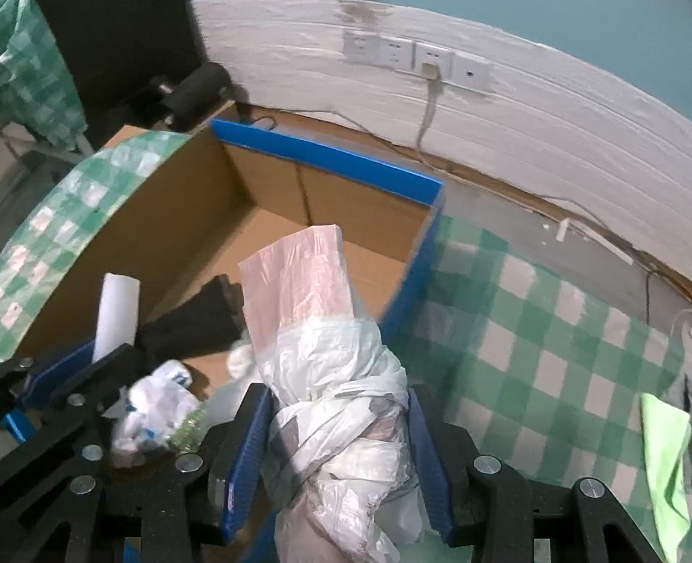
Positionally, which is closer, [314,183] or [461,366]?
[461,366]

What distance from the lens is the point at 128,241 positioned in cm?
27.4

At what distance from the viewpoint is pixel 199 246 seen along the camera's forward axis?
0.358 meters

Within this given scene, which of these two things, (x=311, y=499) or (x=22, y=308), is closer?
(x=311, y=499)

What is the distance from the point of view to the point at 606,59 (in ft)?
1.499

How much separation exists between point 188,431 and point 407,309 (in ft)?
0.630

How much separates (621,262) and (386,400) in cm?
95.6

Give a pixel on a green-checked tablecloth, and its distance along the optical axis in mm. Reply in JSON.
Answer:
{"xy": [519, 334], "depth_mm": 287}

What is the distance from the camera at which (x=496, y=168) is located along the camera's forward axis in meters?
0.823

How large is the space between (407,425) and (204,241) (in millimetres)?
320

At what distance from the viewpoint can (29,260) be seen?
37.1 centimetres

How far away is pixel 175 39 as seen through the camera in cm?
80.3

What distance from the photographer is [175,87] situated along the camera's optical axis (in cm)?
85.8

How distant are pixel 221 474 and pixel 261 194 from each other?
1.073 ft

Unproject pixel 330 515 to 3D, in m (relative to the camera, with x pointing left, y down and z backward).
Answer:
(0.004, 0.060, -0.081)

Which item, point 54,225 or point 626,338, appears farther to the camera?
point 54,225

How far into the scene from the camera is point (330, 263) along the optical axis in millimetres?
117

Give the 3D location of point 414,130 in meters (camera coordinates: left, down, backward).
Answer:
(-0.172, -0.383, -0.864)
